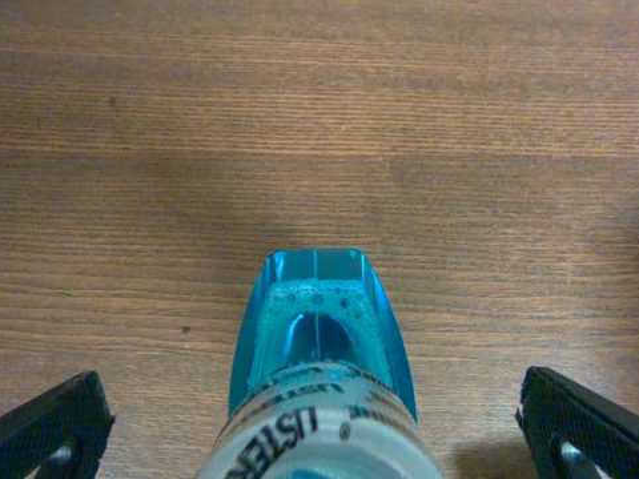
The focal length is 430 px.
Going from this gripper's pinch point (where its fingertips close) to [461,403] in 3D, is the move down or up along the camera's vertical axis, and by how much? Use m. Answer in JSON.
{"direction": "down", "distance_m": 0.047}

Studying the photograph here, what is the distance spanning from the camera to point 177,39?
0.243 meters

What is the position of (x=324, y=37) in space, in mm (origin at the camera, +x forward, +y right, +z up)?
(241, 3, 113)

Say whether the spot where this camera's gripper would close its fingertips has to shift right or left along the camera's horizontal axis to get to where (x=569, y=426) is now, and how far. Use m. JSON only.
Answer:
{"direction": "right", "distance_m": 0.047}

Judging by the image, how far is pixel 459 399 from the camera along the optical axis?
8.35 inches

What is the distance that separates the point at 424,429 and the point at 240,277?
118 millimetres

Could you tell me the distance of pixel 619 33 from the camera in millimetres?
237

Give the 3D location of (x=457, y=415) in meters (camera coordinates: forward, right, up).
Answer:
(0.211, 0.068, -0.087)

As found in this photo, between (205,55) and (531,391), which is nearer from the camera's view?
(531,391)

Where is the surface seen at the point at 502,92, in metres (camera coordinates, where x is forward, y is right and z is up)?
(0.233, 0.099, 0.080)

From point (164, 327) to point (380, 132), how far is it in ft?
0.499

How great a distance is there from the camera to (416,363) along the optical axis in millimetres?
215

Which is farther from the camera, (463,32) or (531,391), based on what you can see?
(463,32)

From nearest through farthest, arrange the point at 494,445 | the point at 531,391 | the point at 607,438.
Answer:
the point at 607,438 → the point at 531,391 → the point at 494,445

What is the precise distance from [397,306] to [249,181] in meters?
0.101

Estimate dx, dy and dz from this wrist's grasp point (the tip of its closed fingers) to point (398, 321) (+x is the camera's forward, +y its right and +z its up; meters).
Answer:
(0.123, 0.041, -0.007)

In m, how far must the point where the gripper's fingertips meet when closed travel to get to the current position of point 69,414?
0.048

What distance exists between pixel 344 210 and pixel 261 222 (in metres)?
0.044

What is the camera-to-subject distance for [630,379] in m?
0.212

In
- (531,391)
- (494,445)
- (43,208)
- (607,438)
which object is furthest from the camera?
(43,208)

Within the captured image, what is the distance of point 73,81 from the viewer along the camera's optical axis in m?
0.240

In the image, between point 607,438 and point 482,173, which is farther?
point 482,173

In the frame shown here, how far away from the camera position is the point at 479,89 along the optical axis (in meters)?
0.234

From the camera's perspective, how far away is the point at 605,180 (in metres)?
0.226

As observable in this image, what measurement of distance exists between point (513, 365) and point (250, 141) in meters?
0.177

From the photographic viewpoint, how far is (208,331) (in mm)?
218

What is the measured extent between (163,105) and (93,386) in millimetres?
185
